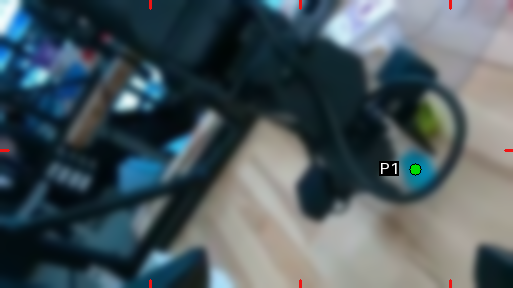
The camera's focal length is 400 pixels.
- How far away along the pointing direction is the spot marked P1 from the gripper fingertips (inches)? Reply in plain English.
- About 12.1 inches.
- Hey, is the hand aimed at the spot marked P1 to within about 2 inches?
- no
